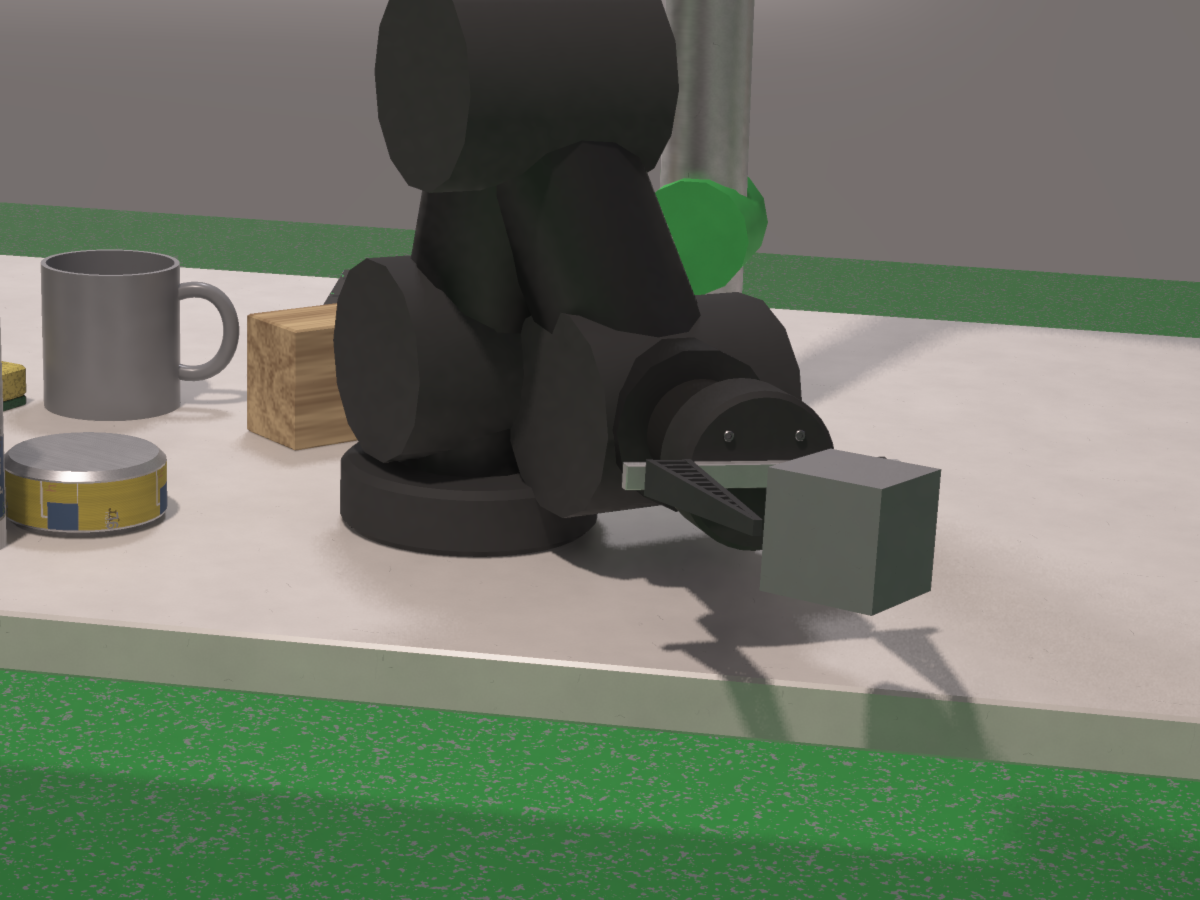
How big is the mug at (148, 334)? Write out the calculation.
Real size: about 11.8 cm
Endpoints: (42, 337), (238, 332)
Size in pixels = sqrt((238 - 42)^2 + (337 - 332)^2) = 196 px
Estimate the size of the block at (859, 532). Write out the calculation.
Real size: about 7.1 cm
Endpoints: (764, 524), (934, 539)
Size in pixels = sqrt((934 - 764)^2 + (539 - 524)^2) = 171 px
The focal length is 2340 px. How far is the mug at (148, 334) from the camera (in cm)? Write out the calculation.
Distance = focal length * real size / size in pixels = 2340 * 11.8 / 196 = 140.9 cm
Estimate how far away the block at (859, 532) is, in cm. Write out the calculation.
Distance = focal length * real size / size in pixels = 2340 * 7.1 / 171 = 97.2 cm
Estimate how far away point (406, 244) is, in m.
5.64
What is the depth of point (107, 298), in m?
1.40
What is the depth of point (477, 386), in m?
1.18
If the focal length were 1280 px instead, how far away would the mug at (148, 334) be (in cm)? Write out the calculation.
Distance = focal length * real size / size in pixels = 1280 * 11.8 / 196 = 77.1 cm
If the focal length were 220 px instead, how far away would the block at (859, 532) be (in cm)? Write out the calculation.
Distance = focal length * real size / size in pixels = 220 * 7.1 / 171 = 9.1 cm
